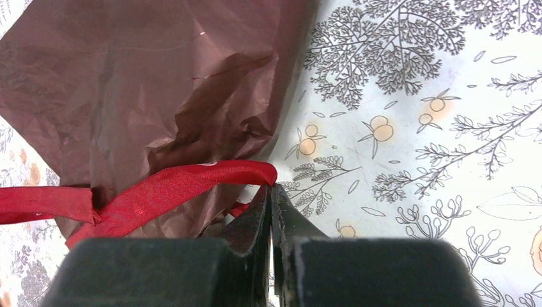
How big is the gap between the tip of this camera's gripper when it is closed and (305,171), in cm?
4.2

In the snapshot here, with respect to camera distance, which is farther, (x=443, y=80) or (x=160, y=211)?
(x=160, y=211)

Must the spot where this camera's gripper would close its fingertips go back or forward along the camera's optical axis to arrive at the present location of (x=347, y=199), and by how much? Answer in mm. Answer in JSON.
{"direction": "forward", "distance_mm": 23}

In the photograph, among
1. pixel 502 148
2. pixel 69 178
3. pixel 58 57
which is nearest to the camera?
pixel 502 148

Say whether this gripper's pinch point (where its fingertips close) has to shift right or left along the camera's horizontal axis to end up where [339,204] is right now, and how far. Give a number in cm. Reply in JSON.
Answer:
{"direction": "right", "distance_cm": 4.2}

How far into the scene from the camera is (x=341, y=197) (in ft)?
0.571

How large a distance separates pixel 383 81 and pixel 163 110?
0.123 m

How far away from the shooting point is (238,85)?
145mm

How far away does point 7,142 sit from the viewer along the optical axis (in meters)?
0.412

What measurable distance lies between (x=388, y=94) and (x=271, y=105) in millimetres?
67

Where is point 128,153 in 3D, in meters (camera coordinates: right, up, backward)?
(-0.088, 0.002, -0.167)

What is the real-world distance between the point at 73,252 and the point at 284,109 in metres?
0.134

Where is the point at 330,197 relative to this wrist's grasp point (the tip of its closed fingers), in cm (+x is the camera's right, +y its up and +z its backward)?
(3.7, -0.8, -2.8)

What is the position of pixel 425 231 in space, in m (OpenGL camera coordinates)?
(0.084, -0.041, -0.153)

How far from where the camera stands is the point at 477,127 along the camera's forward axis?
0.449 feet

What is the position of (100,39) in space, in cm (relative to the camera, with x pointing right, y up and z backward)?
(-10.7, 7.3, -17.0)

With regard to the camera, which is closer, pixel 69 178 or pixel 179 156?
pixel 179 156

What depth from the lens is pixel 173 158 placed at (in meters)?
0.162

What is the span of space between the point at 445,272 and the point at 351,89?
147mm

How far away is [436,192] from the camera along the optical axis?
148mm

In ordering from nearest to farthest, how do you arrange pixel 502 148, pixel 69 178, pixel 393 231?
1. pixel 502 148
2. pixel 393 231
3. pixel 69 178

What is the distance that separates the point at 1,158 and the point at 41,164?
0.433ft

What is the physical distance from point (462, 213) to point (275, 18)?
138 millimetres

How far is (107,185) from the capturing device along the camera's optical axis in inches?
7.17

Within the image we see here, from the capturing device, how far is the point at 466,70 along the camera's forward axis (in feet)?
0.449

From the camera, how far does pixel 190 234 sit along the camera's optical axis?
0.599 ft
